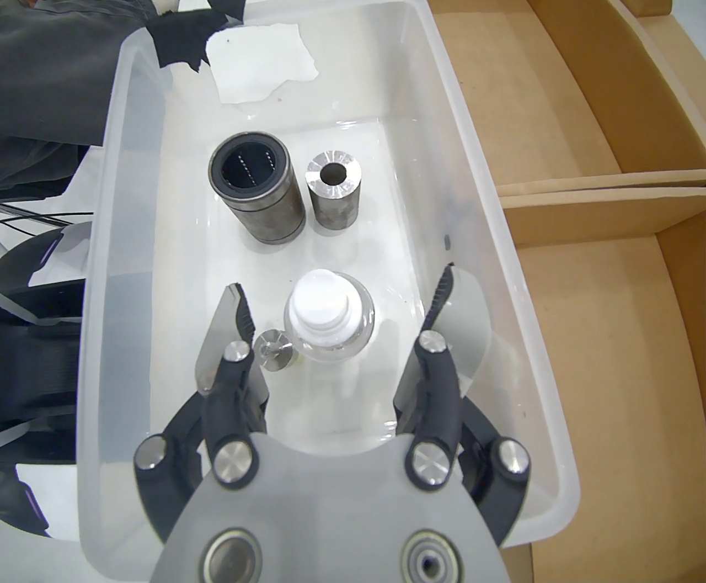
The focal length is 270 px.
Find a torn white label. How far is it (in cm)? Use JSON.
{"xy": [259, 62], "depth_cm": 18.7}
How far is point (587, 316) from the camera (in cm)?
20.2
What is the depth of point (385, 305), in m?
0.210
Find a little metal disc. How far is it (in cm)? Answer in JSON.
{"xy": [273, 350], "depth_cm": 17.1}
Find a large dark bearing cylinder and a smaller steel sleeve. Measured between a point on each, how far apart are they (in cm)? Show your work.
Large dark bearing cylinder: at (259, 189), depth ≈ 15.9 cm
Smaller steel sleeve: at (334, 191), depth ≈ 17.7 cm
Gap in the image plane ≈ 4.5 cm
Depth gap = 17.7 - 15.9 = 1.8 cm
Total distance = sqrt(gap in the image plane^2 + depth gap^2) = sqrt(4.5^2 + 1.8^2) = 4.8 cm
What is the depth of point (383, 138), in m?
0.247
